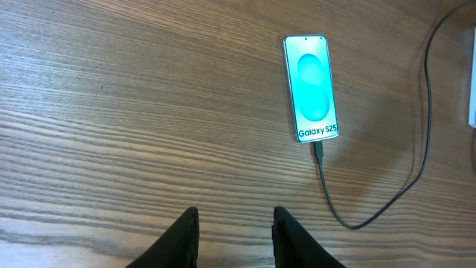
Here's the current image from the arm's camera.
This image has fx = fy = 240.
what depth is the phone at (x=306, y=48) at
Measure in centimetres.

roughly 33.1 centimetres

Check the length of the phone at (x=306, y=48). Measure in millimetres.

roughly 147 millimetres

